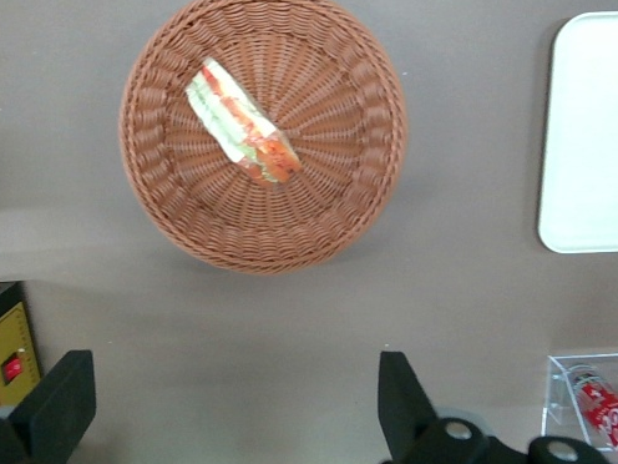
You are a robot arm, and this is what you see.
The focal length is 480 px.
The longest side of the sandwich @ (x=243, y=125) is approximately 144 millimetres.
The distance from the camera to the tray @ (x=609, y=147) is 542 millimetres.
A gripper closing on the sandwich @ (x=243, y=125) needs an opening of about 48 millimetres.
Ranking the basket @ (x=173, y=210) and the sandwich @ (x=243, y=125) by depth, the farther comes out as the basket.
